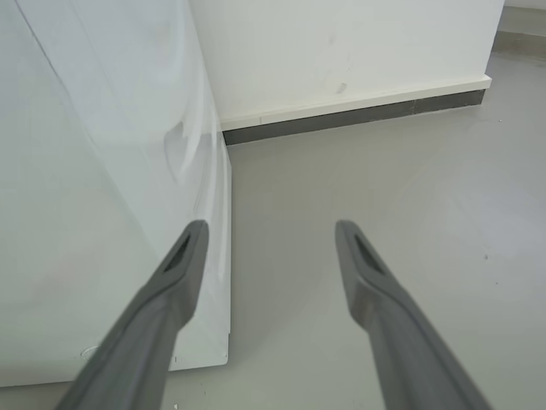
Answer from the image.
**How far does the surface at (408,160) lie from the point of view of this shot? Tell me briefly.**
Around 73.9 cm.

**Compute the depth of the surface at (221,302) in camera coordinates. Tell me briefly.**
That's 45.5 cm.

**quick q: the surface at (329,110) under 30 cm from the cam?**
No.

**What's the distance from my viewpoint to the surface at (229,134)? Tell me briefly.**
Approximately 86.4 cm.

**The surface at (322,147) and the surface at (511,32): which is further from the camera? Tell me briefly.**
The surface at (511,32) is more distant.

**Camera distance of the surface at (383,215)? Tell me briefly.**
Approximately 63.4 cm.

